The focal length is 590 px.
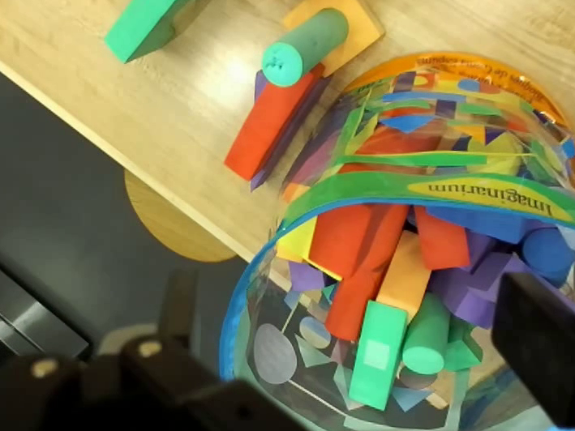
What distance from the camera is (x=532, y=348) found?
0.147 m

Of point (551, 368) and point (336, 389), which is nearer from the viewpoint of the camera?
point (551, 368)

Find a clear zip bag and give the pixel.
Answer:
[468,189]

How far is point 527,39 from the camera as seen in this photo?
564 millimetres

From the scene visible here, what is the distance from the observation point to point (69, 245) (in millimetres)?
2494

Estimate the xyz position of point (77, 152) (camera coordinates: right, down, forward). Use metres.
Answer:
(-0.801, -0.240, 2.222)

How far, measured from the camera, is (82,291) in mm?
2613

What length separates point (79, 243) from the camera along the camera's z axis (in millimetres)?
2468

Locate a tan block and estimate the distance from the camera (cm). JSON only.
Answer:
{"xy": [357, 14], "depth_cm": 59.3}

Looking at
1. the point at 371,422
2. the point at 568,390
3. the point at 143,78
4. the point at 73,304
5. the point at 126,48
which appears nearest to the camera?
the point at 568,390

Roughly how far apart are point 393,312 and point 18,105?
2064mm

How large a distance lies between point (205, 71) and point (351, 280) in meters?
0.318

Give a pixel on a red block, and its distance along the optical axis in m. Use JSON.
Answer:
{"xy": [274, 123], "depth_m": 0.614}

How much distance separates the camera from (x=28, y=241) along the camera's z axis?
2582mm

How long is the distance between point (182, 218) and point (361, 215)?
2.944ft

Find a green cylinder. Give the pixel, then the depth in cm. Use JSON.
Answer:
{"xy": [304, 45], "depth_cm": 50.8}

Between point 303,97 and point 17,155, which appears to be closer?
point 303,97

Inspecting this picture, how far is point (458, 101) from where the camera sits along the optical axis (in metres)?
0.499

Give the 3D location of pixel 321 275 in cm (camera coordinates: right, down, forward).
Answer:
(3.5, 6.3, 61.6)

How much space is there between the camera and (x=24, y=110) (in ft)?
7.258

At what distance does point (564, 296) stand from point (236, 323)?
0.883ft
